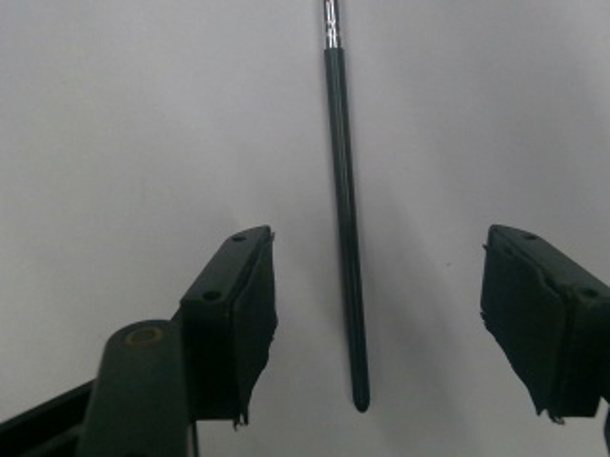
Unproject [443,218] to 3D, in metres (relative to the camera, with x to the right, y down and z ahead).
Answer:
(0.046, -0.003, 0.133)

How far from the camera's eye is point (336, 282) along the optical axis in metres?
0.138

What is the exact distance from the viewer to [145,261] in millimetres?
139

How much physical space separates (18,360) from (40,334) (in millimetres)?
12

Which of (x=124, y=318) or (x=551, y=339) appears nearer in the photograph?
(x=551, y=339)

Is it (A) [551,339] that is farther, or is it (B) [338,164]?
(B) [338,164]

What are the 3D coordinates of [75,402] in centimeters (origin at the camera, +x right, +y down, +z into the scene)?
(-3.4, 2.6, 6.5)

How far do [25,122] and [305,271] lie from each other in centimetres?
9.7

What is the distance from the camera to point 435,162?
0.429 ft

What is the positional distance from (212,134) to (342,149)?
0.041 meters

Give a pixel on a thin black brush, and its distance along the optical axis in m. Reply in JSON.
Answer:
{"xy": [345, 219], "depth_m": 0.133}

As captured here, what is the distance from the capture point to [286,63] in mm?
128

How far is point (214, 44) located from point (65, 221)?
0.239 ft

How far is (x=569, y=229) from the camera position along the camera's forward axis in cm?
13.2

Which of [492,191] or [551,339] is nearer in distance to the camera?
[551,339]

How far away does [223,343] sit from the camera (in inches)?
2.69

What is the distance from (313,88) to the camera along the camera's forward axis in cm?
12.9

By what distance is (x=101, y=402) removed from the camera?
0.054 metres
